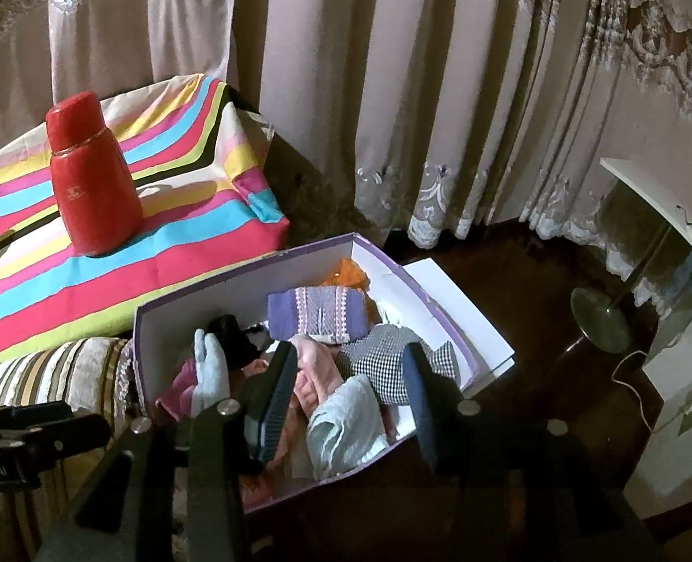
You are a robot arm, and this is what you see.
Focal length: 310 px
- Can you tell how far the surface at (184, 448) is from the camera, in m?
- Somewhere near 0.066 m.
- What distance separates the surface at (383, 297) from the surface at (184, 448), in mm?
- I get 358 mm.
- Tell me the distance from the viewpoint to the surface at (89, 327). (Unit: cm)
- I'd say 27.2 cm.
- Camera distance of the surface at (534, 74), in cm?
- 77.7 cm or so.
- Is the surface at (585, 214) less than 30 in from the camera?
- nope
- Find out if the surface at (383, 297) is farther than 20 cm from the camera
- yep
